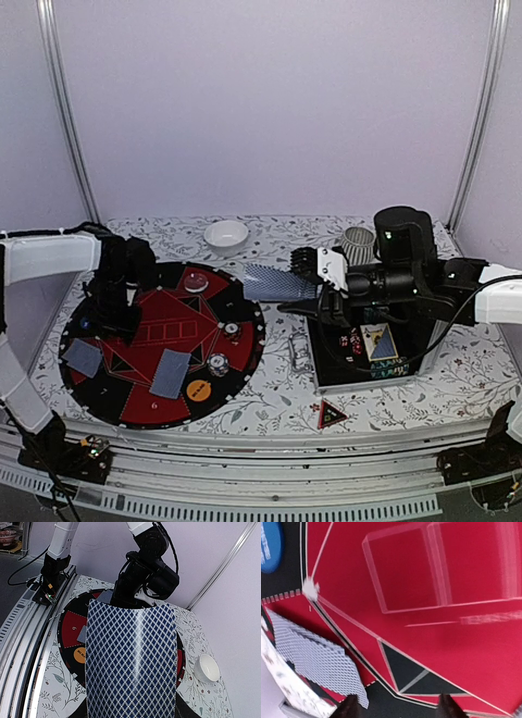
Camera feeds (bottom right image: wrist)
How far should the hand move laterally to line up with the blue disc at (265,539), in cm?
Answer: Left 10.0 centimetres
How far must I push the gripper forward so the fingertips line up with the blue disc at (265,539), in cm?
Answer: 5.8 centimetres
